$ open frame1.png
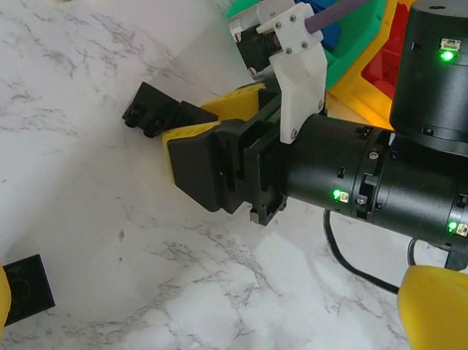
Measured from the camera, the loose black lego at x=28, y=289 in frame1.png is twenty-one centimetres away.
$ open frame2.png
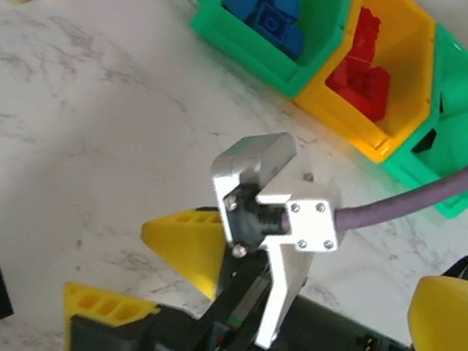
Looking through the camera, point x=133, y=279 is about thirty-two centimetres away.
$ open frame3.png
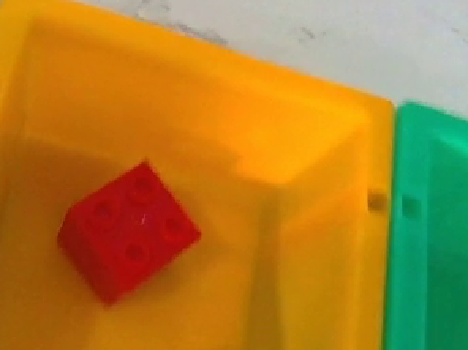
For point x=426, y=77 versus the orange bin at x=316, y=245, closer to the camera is the orange bin at x=316, y=245.
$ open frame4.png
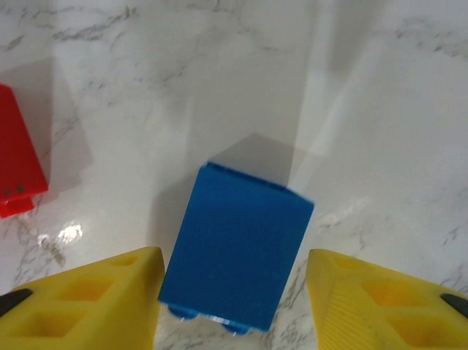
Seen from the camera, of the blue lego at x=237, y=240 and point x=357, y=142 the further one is point x=357, y=142.
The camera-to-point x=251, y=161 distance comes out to ten centimetres.
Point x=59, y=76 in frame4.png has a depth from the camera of ten centimetres.
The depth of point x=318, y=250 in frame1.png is thirty-six centimetres.
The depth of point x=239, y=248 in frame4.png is seven centimetres.
